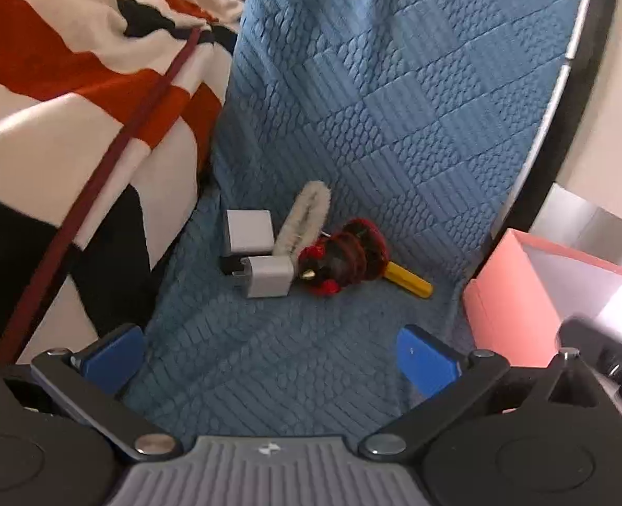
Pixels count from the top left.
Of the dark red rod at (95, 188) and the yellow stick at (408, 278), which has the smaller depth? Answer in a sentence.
Of the dark red rod at (95, 188) and the yellow stick at (408, 278), the camera is closer to the dark red rod.
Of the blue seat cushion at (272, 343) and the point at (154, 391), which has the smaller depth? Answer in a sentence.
Of the blue seat cushion at (272, 343) and the point at (154, 391), the camera is closer to the point at (154, 391).
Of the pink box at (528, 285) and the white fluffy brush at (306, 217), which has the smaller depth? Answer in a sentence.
Of the pink box at (528, 285) and the white fluffy brush at (306, 217), the camera is closer to the pink box.
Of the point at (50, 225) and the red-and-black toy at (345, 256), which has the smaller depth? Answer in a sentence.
Of the point at (50, 225) and the red-and-black toy at (345, 256), the camera is closer to the point at (50, 225).
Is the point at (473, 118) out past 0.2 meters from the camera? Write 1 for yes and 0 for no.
1
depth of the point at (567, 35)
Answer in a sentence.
In camera coordinates, the point at (567, 35) has a depth of 0.278 meters.
